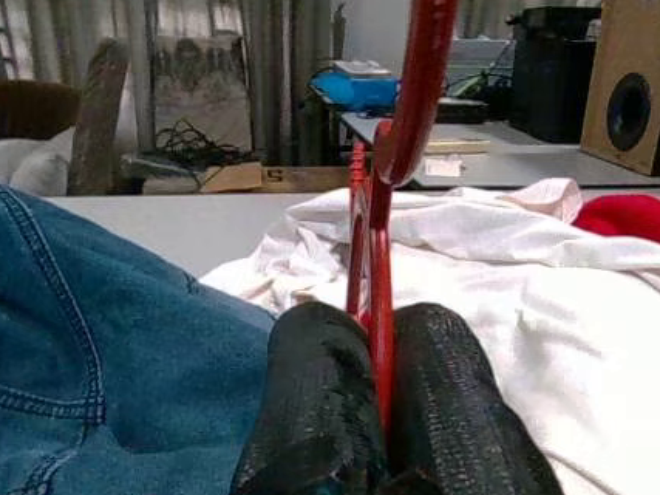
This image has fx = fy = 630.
[request] Now find how far the spot at (470, 452) is from the spot at (343, 235). In inches, please. Roughly is fine.
[reply] 15 inches
[request] Estimate depth: the spot at (391, 475). In inches, please. Roughly is fine.
[reply] 3 inches
[request] The spot at (543, 149): less than 30 inches from camera? Yes or no?
[reply] no
[request] Which has the larger depth value, the spot at (343, 235) or the spot at (470, 452)?
[reply] the spot at (343, 235)
[request] Looking at this photo, would you say the spot at (331, 254) is nearer to the camera than the spot at (398, 455)? Yes or no?
[reply] no
[request] how far is it the spot at (543, 149) to the spot at (391, 475)
In inches, please. Roughly is fine.
[reply] 43 inches
